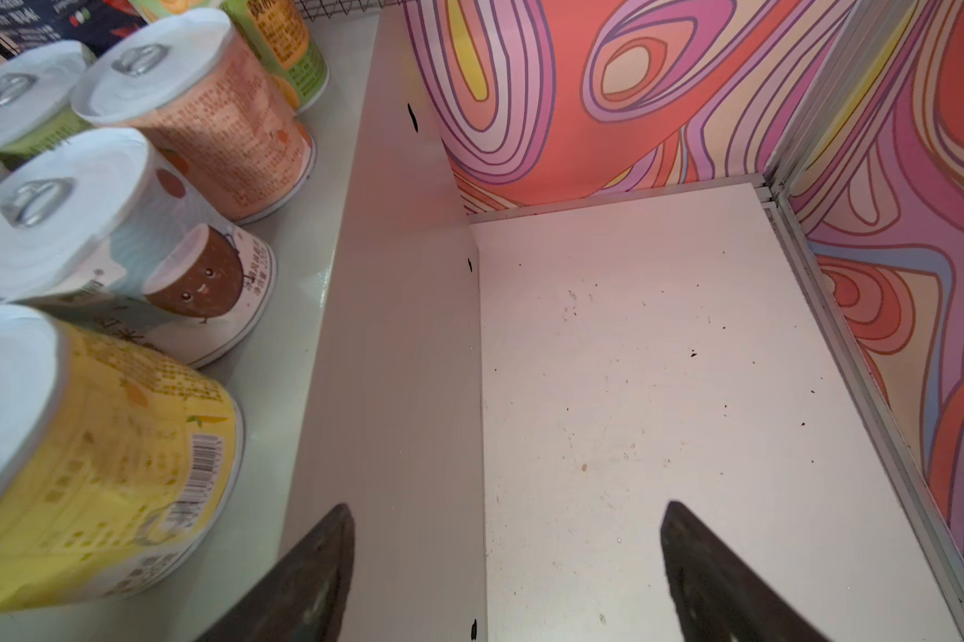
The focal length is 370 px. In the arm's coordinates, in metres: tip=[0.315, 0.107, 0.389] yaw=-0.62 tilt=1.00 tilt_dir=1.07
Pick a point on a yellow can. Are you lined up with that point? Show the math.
Yellow can: pixel (113, 441)
Spot straight below the gripper: (557, 536)
Offset right in the picture ~ -0.108 m
Offset up in the picture ~ 0.020 m
Picture right, in the arm's axes = (cos(yaw), sin(yaw)) = (cos(-0.62), sin(-0.62)) = (0.814, -0.581)
Picture up, in the arm's axes = (-sin(yaw), cos(yaw)) = (0.581, 0.814)
Move = offset right * picture right + offset up * picture up = -0.108 * (0.814, -0.581) + 0.020 * (0.581, 0.814) = (-0.076, 0.079) m
Target = tip + move = (0.315, 0.107) + (-0.076, 0.079) = (0.239, 0.186) m
Distance to move = sqrt((-0.076)**2 + 0.079**2) = 0.110 m
Lined up (within 0.02 m)? 0.110 >= 0.02, so no
